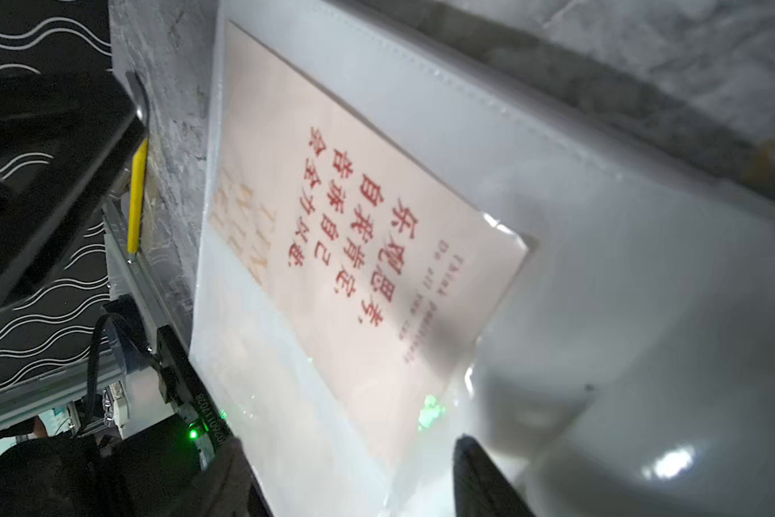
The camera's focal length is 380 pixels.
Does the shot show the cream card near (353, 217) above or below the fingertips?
above
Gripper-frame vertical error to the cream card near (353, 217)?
up 4.1 centimetres
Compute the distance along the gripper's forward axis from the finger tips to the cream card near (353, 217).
roughly 5.0 centimetres
